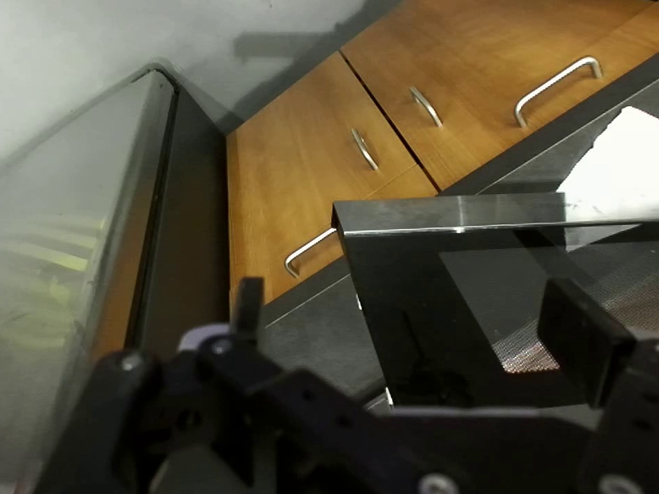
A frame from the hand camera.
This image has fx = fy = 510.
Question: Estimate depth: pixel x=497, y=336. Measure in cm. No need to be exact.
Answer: 38 centimeters

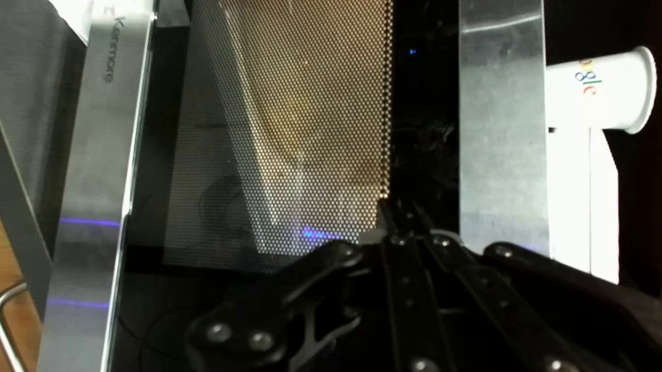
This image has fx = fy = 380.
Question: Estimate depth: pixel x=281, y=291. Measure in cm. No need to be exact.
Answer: 10 centimeters

